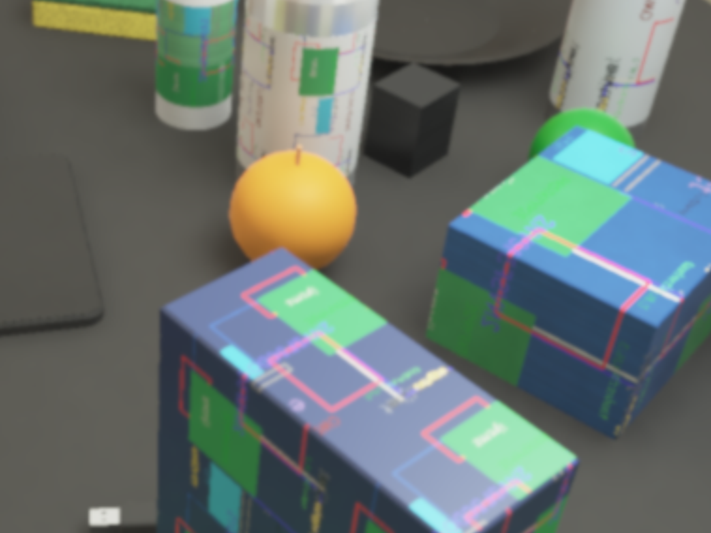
I'd like to know which is nearer the camera: point <246, 490> or the bottle near <308, 27>. Format: JSON
Answer: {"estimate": "point <246, 490>"}
the camera and point <374, 500> more than 20 centimeters apart? Format: JSON
Answer: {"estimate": true}
What's the camera's distance to point <160, 438>? (Unit: centimetres) Round it. Format: JSON
Answer: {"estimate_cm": 32}
If you measured straight from point <160, 438> to the bottle near <308, 27> with a ruler, what would you get? (Unit: centimetres) Round it. Format: JSON
Answer: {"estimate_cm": 33}
How far does point <466, 190> lie from the point of view of this shot? (Unit: centimetres) Round it. Format: JSON
Answer: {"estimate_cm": 71}
